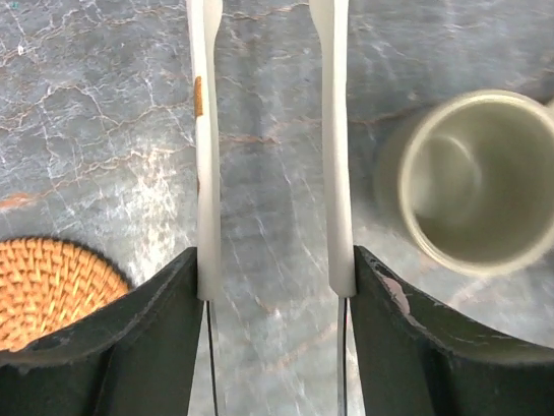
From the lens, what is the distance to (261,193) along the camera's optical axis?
20.2 centimetres

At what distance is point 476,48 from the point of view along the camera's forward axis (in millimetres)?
202

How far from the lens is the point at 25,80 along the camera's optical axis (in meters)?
0.189

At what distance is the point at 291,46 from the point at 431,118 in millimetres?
77

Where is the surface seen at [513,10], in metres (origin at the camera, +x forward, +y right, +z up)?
(0.202, 0.111, 0.092)

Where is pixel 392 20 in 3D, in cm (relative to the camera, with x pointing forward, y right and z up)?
(19.8, 5.3, 8.5)

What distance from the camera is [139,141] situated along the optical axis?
19.6cm

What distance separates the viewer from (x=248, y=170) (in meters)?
0.201

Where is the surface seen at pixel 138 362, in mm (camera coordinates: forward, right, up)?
(79, -25, -28)

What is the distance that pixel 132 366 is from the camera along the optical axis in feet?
0.247

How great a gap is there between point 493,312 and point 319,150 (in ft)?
0.392

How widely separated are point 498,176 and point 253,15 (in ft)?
0.418

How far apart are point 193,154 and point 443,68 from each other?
0.122 meters

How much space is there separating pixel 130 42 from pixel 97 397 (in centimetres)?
16.7

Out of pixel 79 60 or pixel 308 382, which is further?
pixel 308 382

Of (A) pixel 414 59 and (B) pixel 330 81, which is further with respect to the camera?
(A) pixel 414 59

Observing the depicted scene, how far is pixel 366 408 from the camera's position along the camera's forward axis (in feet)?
0.390

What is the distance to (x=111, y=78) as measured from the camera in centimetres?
19.2

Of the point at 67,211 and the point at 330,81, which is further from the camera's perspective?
the point at 67,211

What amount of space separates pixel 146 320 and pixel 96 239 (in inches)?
4.93

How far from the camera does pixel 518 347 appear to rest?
68mm
